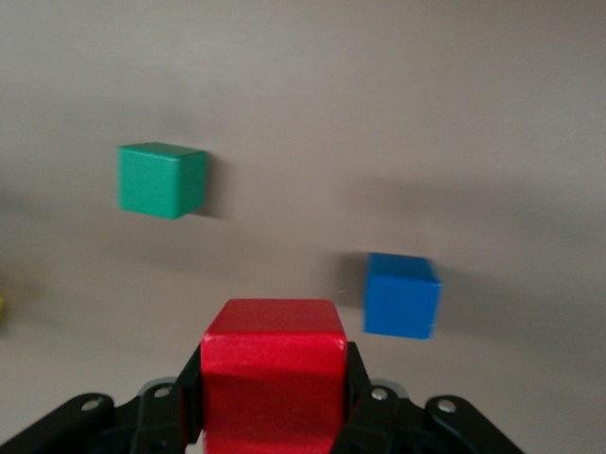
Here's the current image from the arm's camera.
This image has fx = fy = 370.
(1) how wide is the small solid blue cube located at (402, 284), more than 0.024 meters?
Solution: yes
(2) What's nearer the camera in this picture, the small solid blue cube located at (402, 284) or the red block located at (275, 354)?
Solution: the red block
